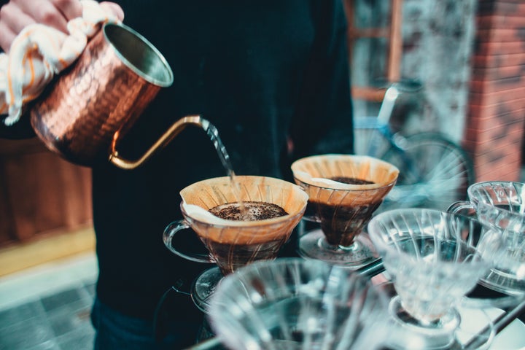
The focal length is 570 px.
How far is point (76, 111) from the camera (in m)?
0.527
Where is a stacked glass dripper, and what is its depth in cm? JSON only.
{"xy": [341, 205], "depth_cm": 56.3}
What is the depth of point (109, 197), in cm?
69.3
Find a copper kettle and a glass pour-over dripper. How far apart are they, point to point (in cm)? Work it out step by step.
Copper kettle: at (104, 99), depth ≈ 52.7 cm
Glass pour-over dripper: at (235, 232), depth ≈ 48.3 cm
Difference across the image ≈ 17.2 cm
Depth difference = 52.7 - 48.3 = 4.4 cm
Total distance = sqrt(difference across the image^2 + depth difference^2) = sqrt(17.2^2 + 4.4^2) = 17.8 cm
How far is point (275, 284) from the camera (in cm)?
48.7
